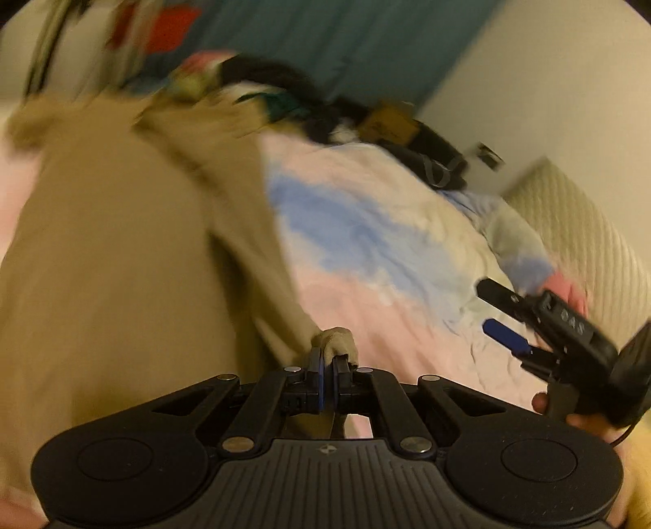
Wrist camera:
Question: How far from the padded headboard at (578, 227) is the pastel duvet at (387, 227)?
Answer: 108.4 cm

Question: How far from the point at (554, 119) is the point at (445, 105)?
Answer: 76.0 cm

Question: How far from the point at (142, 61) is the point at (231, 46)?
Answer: 43.7 cm

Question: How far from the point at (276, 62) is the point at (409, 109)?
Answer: 85.9 cm

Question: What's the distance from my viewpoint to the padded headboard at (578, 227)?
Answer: 99.2 cm

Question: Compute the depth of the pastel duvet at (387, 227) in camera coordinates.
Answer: 57.7 cm

